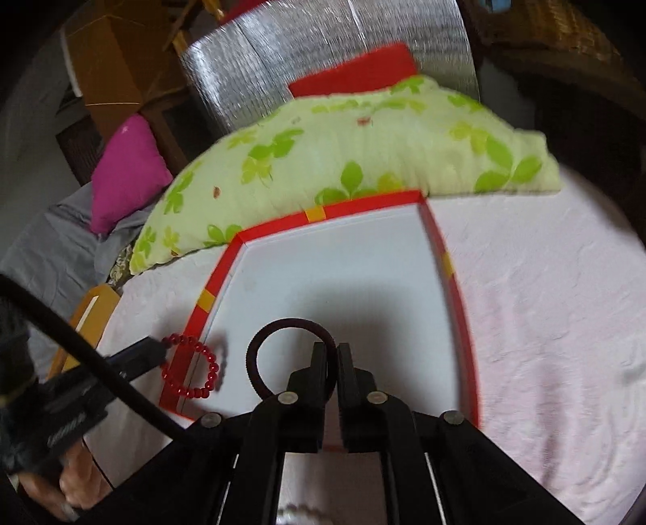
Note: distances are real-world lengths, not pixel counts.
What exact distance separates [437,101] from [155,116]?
90.0 cm

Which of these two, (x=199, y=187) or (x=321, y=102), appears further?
(x=321, y=102)

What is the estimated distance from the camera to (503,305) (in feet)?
0.579

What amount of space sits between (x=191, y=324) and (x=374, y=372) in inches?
7.95

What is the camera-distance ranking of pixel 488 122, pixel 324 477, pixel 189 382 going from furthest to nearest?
pixel 488 122
pixel 189 382
pixel 324 477

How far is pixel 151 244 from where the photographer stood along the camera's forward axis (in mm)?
446

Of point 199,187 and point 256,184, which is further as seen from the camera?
point 199,187

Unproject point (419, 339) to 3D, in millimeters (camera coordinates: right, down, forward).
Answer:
(72, 42, 181)

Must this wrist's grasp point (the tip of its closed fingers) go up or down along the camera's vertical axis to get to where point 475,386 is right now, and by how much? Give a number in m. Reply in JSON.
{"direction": "down", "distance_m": 0.025}

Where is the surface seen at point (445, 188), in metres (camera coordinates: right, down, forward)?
(0.153, -0.123, 0.276)

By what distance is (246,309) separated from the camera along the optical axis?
0.870ft

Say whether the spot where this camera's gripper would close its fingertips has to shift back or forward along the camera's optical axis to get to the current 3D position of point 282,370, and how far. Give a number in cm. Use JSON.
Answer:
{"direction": "forward", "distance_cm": 7.0}

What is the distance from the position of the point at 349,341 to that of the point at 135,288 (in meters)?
0.532

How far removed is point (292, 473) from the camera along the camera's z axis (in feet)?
0.466

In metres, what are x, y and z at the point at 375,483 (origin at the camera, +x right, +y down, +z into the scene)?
(0.032, 0.131, 0.123)

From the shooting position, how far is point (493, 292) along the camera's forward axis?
18.7 centimetres

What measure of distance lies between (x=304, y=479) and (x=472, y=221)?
0.306m

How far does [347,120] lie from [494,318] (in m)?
0.306

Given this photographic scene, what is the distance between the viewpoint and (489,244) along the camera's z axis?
0.221m

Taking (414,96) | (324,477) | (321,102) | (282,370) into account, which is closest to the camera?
(324,477)

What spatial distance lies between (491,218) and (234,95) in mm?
943

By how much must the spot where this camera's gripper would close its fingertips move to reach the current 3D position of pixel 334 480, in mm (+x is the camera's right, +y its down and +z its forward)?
(4, 99, 3)

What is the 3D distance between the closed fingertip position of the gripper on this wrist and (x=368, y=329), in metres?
0.079

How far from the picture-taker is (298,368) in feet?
0.644

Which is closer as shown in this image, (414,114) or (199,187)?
(414,114)

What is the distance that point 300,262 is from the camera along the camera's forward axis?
0.936 ft

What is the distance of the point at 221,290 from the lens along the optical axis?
29.9 centimetres
